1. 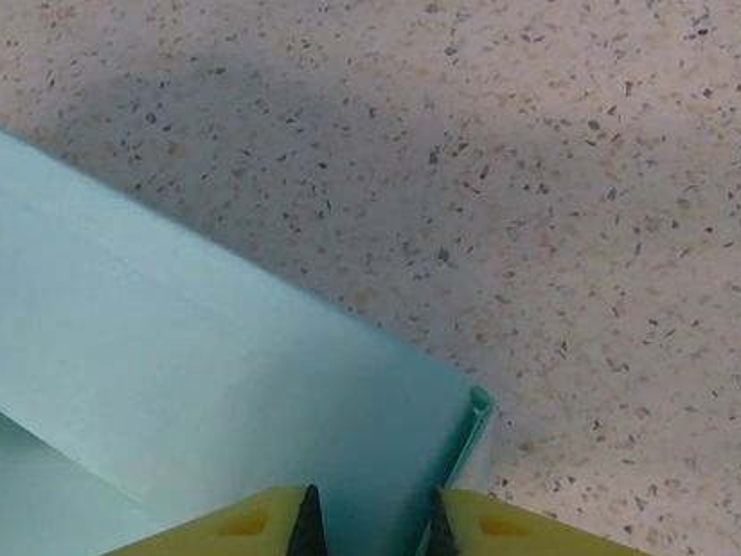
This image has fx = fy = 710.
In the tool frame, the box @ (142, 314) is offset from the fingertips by 0.036 m to the left, 0.016 m up and 0.028 m forward.
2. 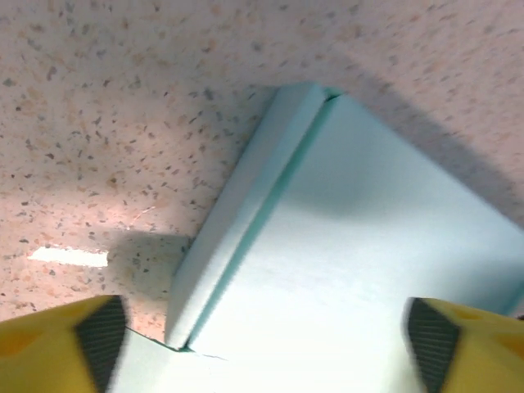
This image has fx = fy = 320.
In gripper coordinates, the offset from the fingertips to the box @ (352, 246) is 0.032 m to the right, 0.001 m up and 0.031 m forward.
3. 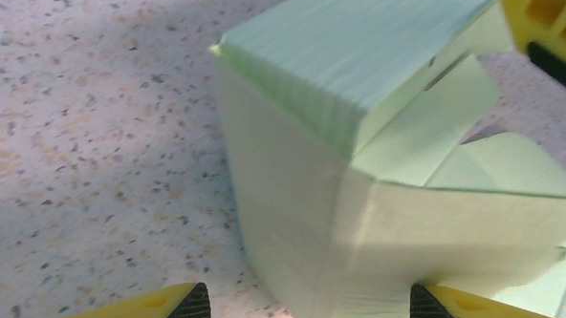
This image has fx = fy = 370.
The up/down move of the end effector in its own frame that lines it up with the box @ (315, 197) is 0.031 m up.
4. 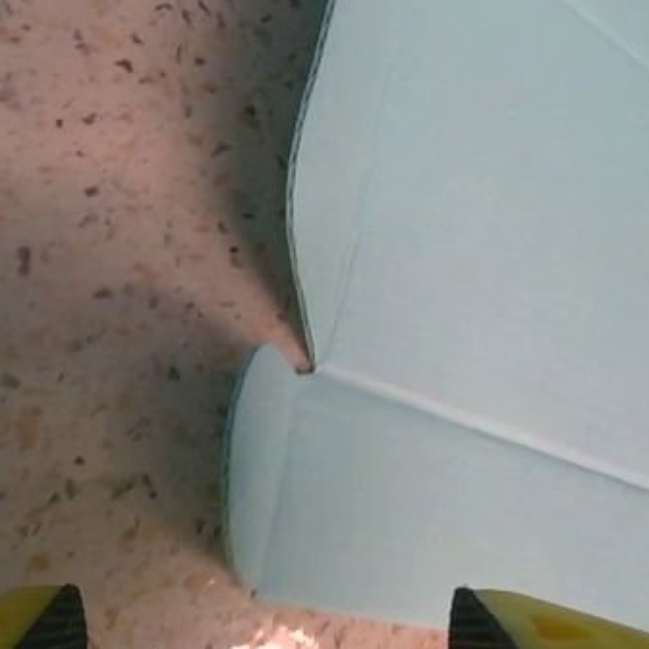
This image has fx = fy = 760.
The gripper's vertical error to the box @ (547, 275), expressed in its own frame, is 0.012 m up.
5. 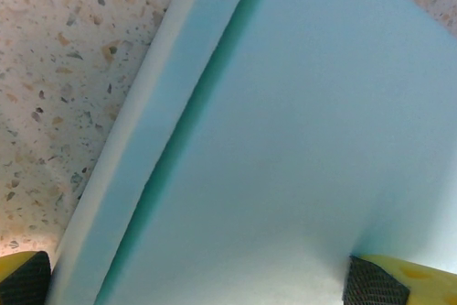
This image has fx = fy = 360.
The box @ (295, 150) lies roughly 0.042 m from the fingertips.
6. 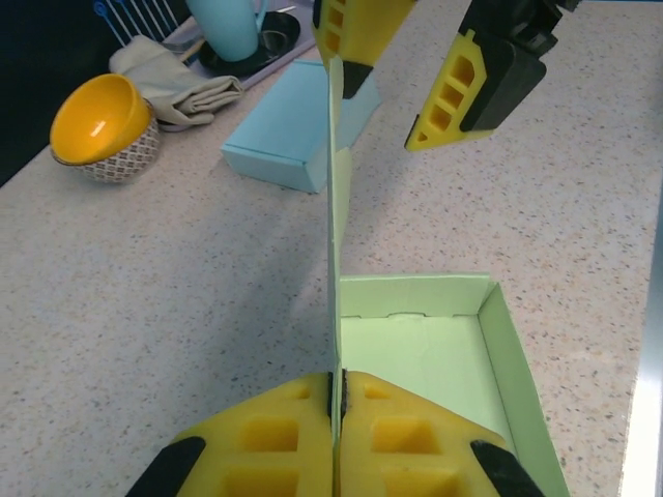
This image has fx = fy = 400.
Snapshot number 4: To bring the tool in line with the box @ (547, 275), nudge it right.
